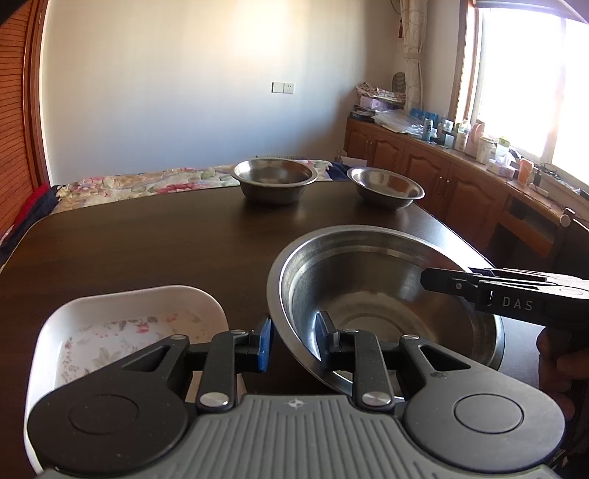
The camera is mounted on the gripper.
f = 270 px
the dark table seen at (166,251) depth estimate ... 28.0 centimeters
distance from camera to the white floral dish seen at (110,332) ... 16.8 centimeters
front-most of pixel (383,46), the large steel bowl seen at (368,295) ... The large steel bowl seen at (368,295)
pixel (372,314) or pixel (506,115) in front ... Pixel (372,314)
camera-to-pixel (362,384) distance ... 6.6 centimeters
farther from camera (pixel (489,157) vs pixel (94,150)) ... Pixel (94,150)
